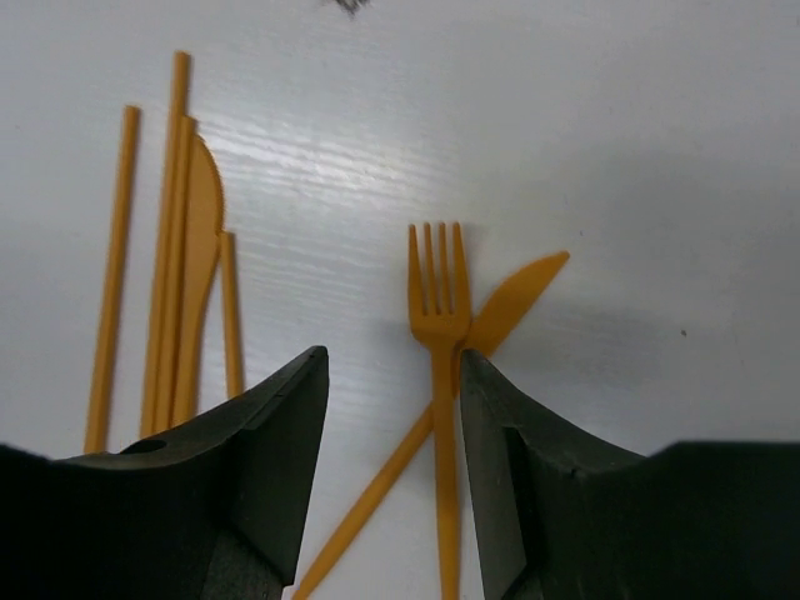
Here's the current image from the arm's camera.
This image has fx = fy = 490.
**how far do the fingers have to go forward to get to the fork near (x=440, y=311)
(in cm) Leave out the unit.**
3.2

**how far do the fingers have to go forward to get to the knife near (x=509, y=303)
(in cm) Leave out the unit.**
3.3

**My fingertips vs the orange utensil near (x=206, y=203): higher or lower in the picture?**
Lower

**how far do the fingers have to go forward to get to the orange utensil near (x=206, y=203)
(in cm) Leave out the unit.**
6.5

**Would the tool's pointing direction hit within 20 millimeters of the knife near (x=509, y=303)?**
No

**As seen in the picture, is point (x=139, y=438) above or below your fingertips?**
Below

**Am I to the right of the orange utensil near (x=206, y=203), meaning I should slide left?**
Yes

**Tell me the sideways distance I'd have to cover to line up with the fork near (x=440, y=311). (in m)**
right 0.017

